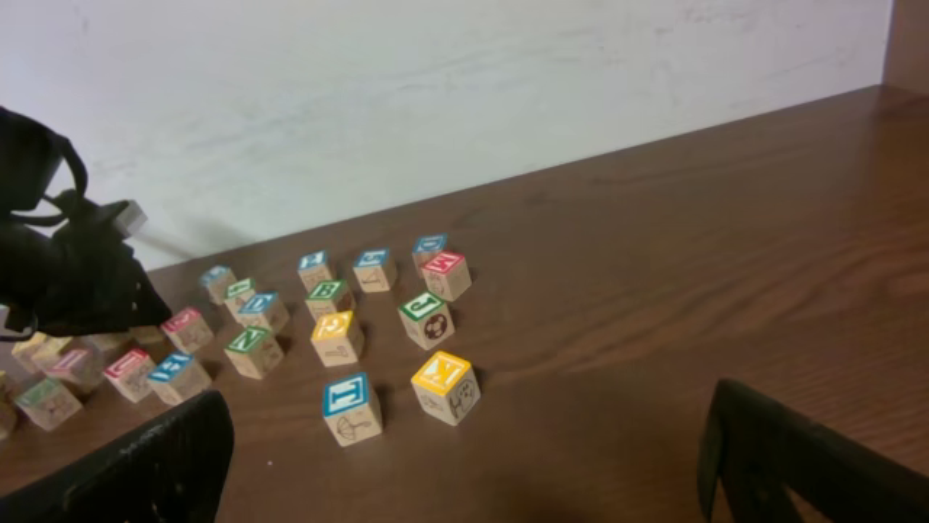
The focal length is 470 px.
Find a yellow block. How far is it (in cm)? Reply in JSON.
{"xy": [443, 371], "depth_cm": 30.1}
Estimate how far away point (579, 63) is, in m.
0.565
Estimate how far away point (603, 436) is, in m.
0.270
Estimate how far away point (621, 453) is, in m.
0.258
